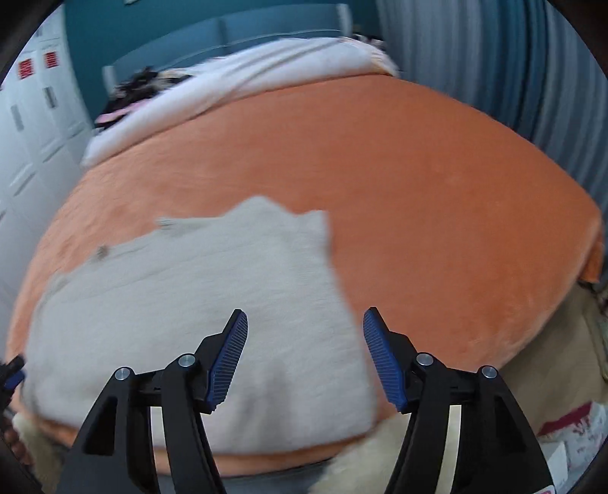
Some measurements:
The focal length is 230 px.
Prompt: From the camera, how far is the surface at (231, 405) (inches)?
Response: 6 in

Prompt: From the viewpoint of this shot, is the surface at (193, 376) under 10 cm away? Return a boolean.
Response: True

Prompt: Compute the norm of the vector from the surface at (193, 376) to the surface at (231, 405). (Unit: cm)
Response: 11 cm

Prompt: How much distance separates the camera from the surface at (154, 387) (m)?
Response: 0.06 m

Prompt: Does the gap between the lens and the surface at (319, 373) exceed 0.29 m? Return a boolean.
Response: False

